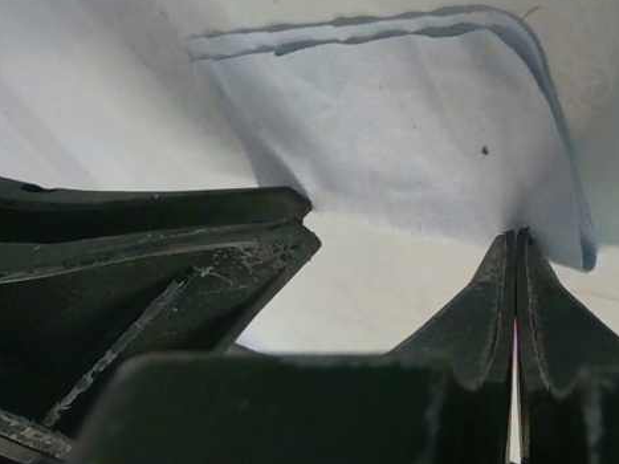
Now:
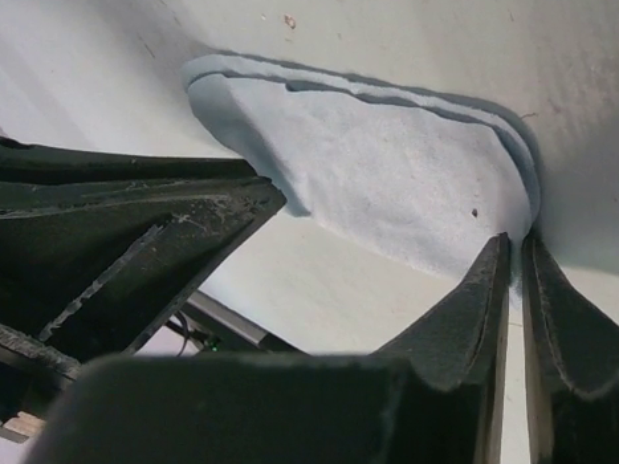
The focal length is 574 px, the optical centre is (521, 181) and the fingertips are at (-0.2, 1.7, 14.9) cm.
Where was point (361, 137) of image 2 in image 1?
[356, 92]
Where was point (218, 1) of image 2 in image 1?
out of view
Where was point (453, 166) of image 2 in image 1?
[454, 97]
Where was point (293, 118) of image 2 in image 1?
[287, 92]
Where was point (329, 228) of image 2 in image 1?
[337, 216]
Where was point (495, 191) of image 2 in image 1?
[504, 115]
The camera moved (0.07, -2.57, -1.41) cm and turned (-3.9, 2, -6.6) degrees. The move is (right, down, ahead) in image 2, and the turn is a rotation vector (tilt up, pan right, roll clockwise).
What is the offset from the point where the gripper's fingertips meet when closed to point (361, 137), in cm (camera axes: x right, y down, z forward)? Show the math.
In image 1: (356, 92)
Lens distortion: small
Corrected for the turn = (356, 92) rotated by (3.9, -2, 6.6) degrees = (346, 30)
Shift in y = 30 - 137 = -107 px
Pixels from centre = 30 - 181 = -151 px
Depth = (focal length * move down - pixels from centre * move ahead) / shift = (574 * (-2.57) - (-151) * (-1.41)) / (-107) = (-1475.18 - 212.91) / (-107) = -1688.09 / (-107) = 15.8 cm
Right of the camera = (x - centre x) * depth / focal length = (361 - 521) * 15.8 / 574 = -4.4 cm
Down from the camera = (y - centre y) * depth / focal length = (137 - 181) * 15.8 / 574 = -1.2 cm
Offset = (right, down, depth) - fingertips = (-4.4, -1.2, 15.8) - (-0.2, 1.7, 14.9) = (-4.2, -2.9, 0.9) cm
Between the fingers? no
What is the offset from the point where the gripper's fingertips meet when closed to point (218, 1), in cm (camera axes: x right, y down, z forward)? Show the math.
In image 1: out of view, so can't triangulate
Depth by eye ~ 16.3 cm
Right of the camera = (x - centre x) * depth / focal length = (218 - 521) * 16.3 / 574 = -8.6 cm
Down from the camera = (y - centre y) * depth / focal length = (1 - 181) * 16.3 / 574 = -5.1 cm
Offset = (right, down, depth) - fingertips = (-8.6, -5.1, 16.3) - (-0.2, 1.7, 14.9) = (-8.4, -6.8, 1.4) cm
Between the fingers? no
